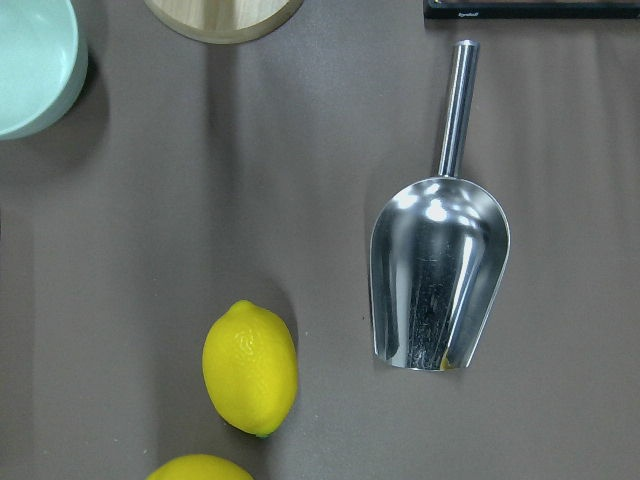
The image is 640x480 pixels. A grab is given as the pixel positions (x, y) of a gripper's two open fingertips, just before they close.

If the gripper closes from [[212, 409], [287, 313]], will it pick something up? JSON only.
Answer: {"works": true}

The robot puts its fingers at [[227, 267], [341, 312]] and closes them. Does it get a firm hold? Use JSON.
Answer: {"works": false, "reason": "misses"}

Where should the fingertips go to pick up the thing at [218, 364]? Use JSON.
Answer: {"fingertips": [[201, 328], [306, 399]]}

